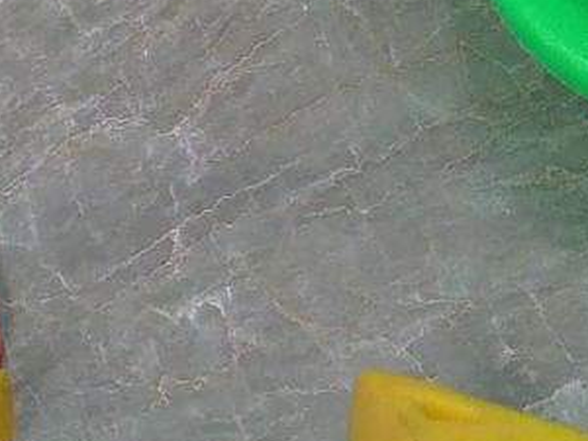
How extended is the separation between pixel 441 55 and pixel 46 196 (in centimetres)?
17.7

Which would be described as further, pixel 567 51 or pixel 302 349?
pixel 302 349

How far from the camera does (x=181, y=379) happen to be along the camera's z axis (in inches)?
11.79

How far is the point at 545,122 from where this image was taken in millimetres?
288

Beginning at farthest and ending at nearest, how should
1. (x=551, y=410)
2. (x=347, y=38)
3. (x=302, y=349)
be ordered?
(x=347, y=38) → (x=302, y=349) → (x=551, y=410)

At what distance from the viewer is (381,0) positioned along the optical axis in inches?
12.28

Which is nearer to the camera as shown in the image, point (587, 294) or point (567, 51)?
point (567, 51)

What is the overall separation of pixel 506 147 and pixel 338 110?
64mm

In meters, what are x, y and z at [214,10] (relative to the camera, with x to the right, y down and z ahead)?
(-0.035, -0.092, 0.329)

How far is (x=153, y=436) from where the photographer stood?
297mm

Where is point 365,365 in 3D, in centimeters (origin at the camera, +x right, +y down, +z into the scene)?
(2.4, 5.0, 28.5)

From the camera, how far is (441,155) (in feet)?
0.964

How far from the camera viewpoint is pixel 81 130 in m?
0.333

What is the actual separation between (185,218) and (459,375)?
4.61 inches

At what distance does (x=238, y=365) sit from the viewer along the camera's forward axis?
29.6cm

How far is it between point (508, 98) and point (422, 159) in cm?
3.8

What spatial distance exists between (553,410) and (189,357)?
0.127 m

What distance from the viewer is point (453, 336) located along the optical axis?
281 mm

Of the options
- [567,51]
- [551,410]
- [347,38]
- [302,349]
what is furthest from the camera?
[347,38]

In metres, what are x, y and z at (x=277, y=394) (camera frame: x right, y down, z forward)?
(-0.007, 0.062, 0.290)

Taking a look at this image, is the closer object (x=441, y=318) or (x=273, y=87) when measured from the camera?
(x=441, y=318)

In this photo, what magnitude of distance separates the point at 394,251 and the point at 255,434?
83 millimetres

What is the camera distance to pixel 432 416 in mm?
85
